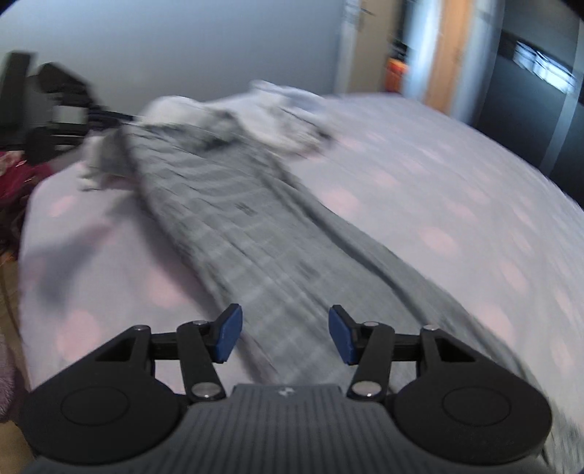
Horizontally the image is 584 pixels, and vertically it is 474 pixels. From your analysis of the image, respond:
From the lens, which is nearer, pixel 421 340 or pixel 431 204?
pixel 421 340

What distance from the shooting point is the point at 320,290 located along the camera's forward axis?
1.036 feet

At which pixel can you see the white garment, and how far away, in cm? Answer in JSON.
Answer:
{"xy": [292, 109], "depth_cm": 56.1}

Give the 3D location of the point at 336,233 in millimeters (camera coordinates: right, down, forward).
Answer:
(67, -17, 379)

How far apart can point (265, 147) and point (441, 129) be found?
84.4 centimetres

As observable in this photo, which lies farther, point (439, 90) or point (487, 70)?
point (439, 90)

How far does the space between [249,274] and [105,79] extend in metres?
1.345

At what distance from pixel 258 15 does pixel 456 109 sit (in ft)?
5.437

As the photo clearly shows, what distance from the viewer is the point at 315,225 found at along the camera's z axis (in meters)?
0.396

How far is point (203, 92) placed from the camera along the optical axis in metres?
1.300

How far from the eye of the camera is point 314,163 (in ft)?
1.844

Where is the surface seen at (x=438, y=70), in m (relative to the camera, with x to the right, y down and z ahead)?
(1.846, -2.152, 2.466)

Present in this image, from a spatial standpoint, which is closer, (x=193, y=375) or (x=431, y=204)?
(x=193, y=375)

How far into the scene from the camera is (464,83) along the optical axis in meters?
1.518

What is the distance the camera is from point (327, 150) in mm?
617

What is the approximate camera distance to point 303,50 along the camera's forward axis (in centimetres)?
143.5

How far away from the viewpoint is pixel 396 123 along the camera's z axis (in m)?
0.860

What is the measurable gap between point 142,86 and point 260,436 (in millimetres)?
1523
